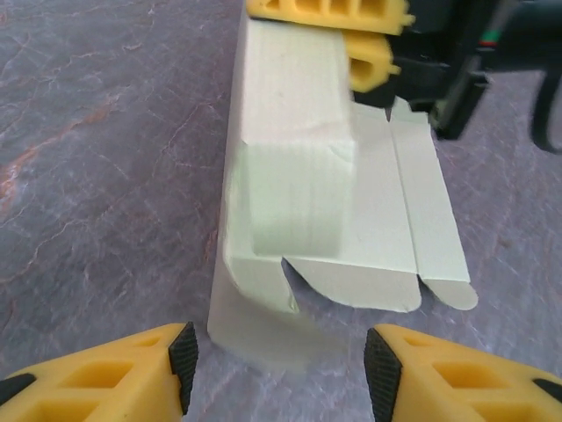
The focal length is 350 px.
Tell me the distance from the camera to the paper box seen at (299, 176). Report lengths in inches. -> 4.2
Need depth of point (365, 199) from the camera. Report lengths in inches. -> 10.1
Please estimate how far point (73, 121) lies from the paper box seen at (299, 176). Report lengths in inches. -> 6.5
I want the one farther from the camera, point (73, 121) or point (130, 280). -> point (73, 121)
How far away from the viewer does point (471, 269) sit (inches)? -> 10.4
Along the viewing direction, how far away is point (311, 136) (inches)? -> 4.1
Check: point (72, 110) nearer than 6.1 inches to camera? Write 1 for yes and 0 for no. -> 0
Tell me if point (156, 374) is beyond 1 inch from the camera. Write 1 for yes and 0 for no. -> 1
